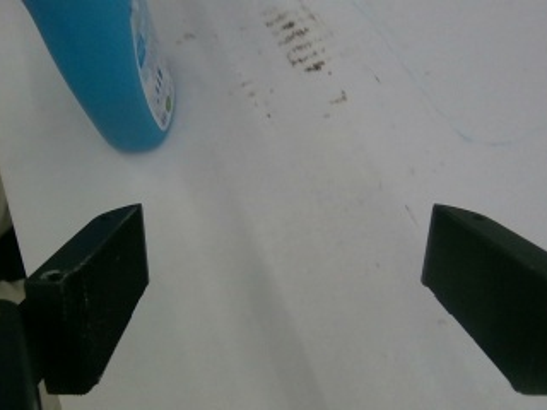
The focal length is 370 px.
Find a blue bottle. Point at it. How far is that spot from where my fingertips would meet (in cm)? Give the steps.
Where the fingertips would meet: at (280, 226), depth: about 11.2 cm
Blue bottle: at (98, 36), depth: about 16.7 cm
Forward = object depth - fingertip depth = 16.7 - 11.2 = 5.5 cm
Right of the fingertips: about -7.8 cm
Down from the fingertips: about -8.2 cm
Total distance = sqrt(forward^2 + right^2 + down^2) = sqrt(5.5^2 + (-7.8)^2 + (-8.2)^2) = 12.6 cm
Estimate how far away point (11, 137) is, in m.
0.264
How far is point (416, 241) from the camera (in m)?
0.235
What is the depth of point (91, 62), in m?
0.175
